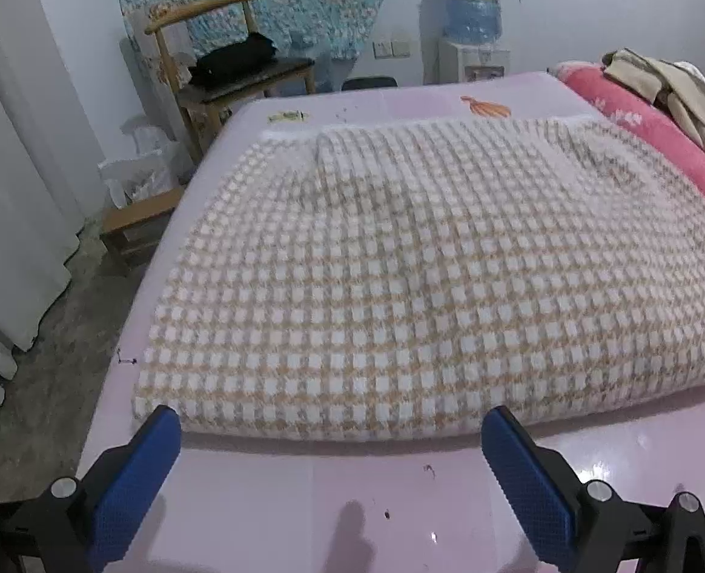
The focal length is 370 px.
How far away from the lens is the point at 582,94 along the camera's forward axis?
19.16 inches

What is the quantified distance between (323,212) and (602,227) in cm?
20.0

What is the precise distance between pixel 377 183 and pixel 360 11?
5.146 ft

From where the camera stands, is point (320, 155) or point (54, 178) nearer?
point (320, 155)

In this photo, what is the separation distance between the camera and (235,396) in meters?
0.186

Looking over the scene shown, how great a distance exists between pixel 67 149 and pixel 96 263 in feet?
1.609

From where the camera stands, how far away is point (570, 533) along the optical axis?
0.186 ft

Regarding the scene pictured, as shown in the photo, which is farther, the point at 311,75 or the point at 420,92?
the point at 311,75

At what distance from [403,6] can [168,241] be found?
5.391 feet

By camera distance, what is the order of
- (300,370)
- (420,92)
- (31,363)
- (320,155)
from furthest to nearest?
(31,363), (420,92), (320,155), (300,370)

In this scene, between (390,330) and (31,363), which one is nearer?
(390,330)

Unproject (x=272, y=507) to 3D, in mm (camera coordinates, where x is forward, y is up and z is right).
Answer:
(174, -120, -42)

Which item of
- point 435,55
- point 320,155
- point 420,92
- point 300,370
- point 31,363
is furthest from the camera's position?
point 435,55

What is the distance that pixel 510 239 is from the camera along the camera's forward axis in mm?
217

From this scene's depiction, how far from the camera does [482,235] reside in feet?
0.726

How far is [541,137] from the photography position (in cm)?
29.3

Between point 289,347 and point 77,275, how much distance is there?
1.317 metres

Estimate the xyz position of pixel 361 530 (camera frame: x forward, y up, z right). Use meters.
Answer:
(0.163, -0.125, 0.007)

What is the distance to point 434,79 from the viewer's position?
160.9 cm

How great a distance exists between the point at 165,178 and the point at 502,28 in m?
1.566

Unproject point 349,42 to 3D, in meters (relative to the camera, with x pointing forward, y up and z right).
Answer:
(1.422, 1.098, 0.008)

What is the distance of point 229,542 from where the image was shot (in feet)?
0.526

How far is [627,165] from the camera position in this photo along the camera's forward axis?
0.798 feet
